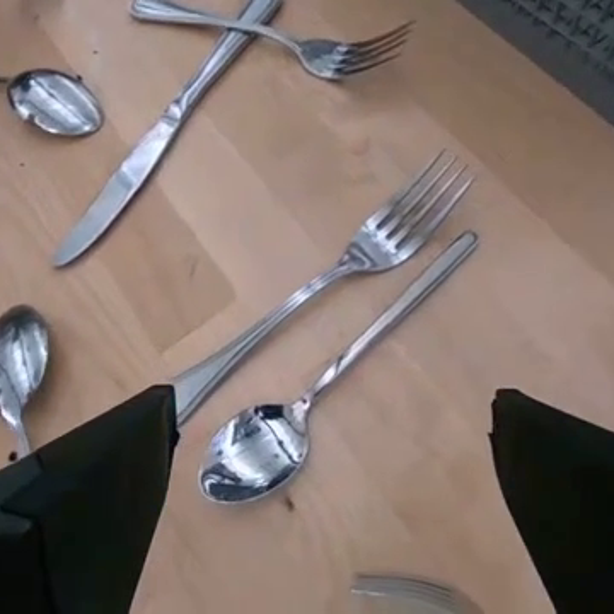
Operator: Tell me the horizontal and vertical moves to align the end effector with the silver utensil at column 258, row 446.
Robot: left by 2.0 centimetres and down by 7.5 centimetres
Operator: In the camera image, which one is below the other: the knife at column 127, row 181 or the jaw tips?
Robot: the jaw tips
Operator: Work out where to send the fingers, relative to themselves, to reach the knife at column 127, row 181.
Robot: left by 9.5 centimetres, up by 1.6 centimetres and forward by 20.8 centimetres
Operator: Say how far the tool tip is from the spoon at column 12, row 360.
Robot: 21.3 centimetres
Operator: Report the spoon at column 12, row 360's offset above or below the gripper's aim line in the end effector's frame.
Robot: down by 6.2 centimetres
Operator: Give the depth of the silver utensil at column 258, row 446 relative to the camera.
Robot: 22.4 centimetres
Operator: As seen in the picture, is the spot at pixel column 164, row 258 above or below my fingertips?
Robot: above
